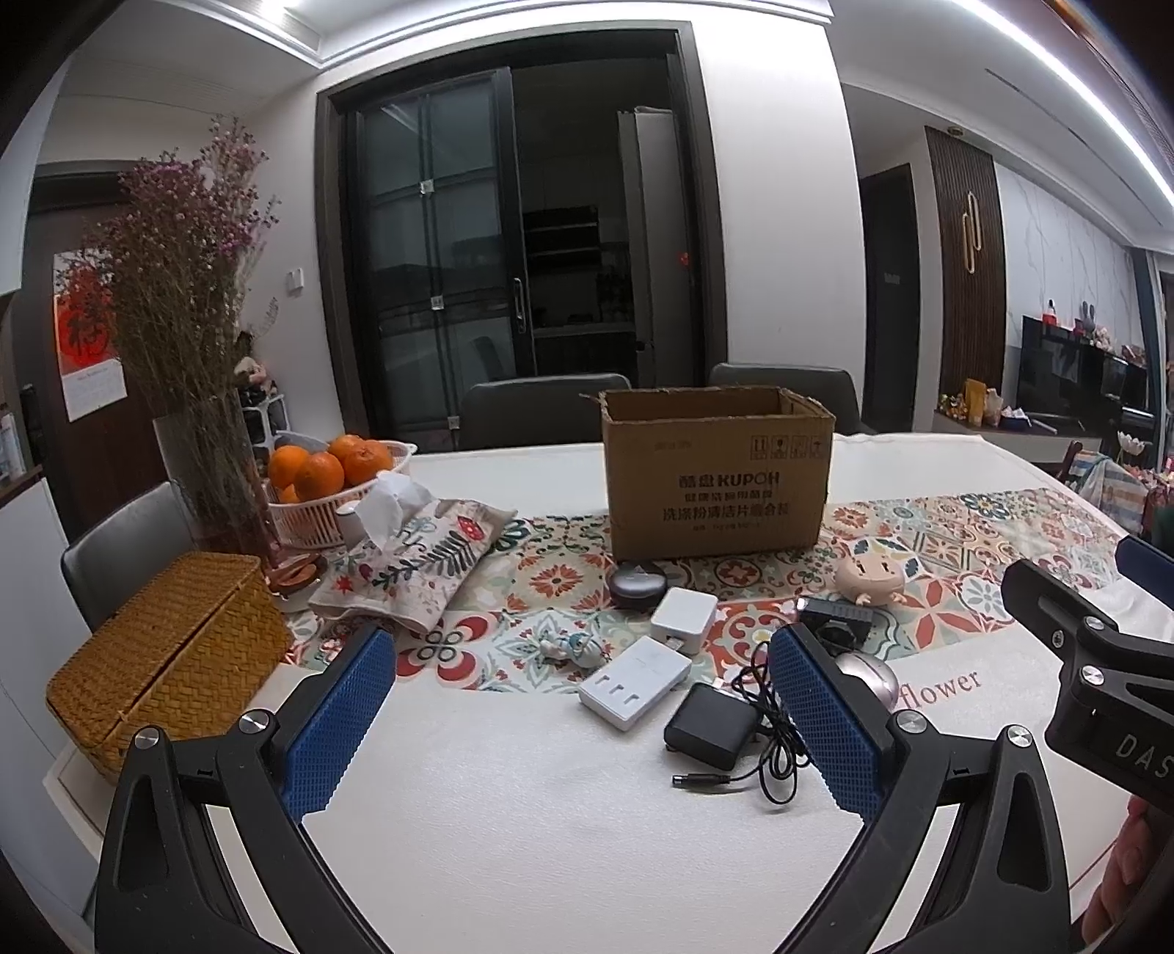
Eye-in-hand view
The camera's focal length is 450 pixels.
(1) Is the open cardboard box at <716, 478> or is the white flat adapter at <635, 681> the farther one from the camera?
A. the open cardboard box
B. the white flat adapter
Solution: A.
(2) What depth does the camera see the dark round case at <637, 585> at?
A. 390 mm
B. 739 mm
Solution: A.
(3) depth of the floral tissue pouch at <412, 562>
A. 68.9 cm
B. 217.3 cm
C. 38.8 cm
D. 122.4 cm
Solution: C.
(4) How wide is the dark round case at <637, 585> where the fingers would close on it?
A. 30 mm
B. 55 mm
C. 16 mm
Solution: B.
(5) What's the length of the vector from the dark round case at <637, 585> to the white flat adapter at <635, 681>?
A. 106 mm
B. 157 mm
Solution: A.
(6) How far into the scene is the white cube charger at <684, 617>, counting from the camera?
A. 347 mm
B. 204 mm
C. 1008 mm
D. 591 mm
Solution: A.
